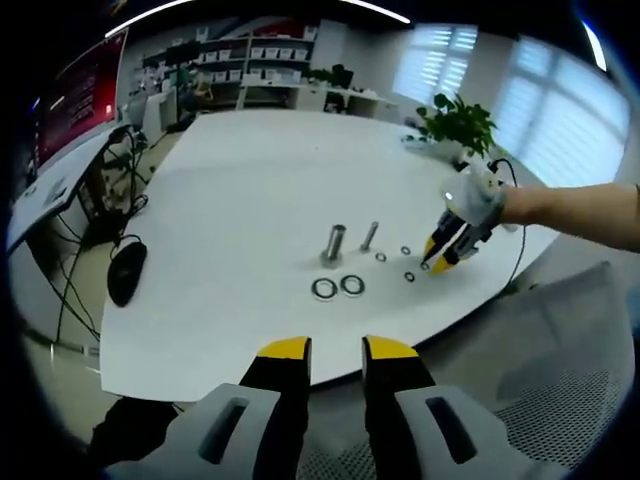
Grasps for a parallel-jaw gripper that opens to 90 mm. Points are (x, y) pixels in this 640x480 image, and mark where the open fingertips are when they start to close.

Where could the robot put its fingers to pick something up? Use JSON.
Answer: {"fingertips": [[321, 240], [347, 247]]}

